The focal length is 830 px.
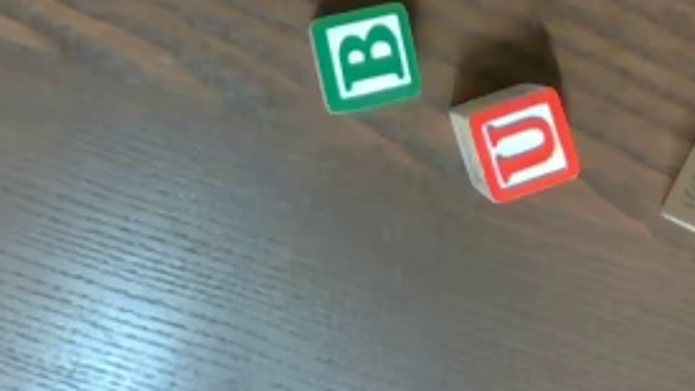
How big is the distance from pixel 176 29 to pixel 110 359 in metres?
0.12

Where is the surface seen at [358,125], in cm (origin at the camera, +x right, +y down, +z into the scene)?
(0.4, -2.5, 28.9)

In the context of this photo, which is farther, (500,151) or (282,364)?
(282,364)

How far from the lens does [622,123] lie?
0.967 feet

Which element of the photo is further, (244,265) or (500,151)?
(244,265)

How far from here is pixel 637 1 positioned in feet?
0.94

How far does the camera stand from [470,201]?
29.6cm

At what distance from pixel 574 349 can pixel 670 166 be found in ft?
0.24

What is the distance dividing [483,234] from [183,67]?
0.12 m

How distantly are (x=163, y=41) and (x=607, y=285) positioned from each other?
18.0cm

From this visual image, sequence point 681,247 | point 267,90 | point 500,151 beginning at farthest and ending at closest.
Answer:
point 681,247 > point 267,90 > point 500,151

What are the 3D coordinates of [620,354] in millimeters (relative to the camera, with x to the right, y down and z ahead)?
(99, 57, 310)

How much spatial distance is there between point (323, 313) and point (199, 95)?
89 mm

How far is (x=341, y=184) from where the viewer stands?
0.958ft

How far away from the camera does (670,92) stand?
29.4 cm

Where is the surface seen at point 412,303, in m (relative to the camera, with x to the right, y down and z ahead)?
(0.023, 0.038, 0.302)

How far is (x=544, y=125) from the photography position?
10.31 inches

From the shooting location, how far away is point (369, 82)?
0.840ft

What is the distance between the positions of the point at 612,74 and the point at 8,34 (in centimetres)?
21.1

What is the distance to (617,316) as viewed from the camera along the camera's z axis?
308 millimetres

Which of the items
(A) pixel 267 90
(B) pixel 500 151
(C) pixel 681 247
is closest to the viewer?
(B) pixel 500 151

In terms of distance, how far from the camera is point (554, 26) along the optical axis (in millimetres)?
287
